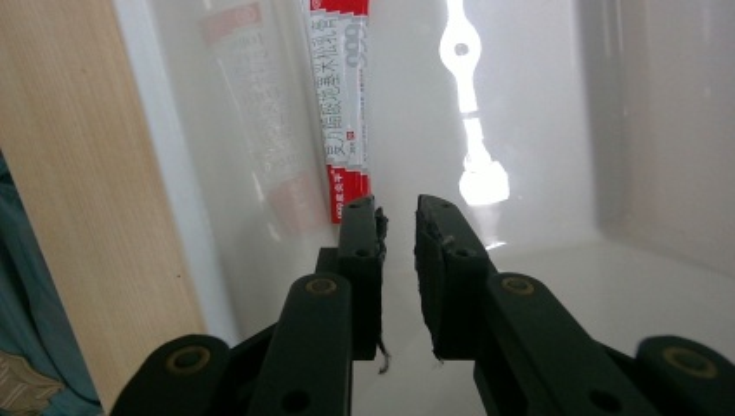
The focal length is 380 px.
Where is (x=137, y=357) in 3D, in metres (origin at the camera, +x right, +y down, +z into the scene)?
(-0.141, 0.093, 0.230)

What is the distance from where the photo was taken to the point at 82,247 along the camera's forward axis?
21.8cm

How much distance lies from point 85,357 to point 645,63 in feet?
1.17

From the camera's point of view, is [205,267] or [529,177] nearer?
[529,177]

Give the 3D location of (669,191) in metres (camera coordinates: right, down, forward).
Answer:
(0.156, -0.008, 0.193)

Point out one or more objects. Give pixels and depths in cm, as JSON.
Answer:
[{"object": "red-and-white tube", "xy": [345, 104], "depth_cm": 16.9}]

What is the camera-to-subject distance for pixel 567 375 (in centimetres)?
5.2

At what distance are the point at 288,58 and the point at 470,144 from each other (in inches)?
4.04

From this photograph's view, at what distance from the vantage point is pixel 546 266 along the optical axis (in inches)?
8.03

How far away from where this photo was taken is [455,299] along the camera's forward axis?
0.08 m

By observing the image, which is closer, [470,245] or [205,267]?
[470,245]

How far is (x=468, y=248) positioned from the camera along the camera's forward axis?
0.08 meters

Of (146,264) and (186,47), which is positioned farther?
(146,264)

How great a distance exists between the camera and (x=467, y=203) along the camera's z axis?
0.20m

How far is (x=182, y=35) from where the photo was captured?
19.1cm

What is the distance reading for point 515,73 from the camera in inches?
7.32

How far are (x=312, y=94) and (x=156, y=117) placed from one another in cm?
8.6

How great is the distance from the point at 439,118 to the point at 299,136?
0.07 m
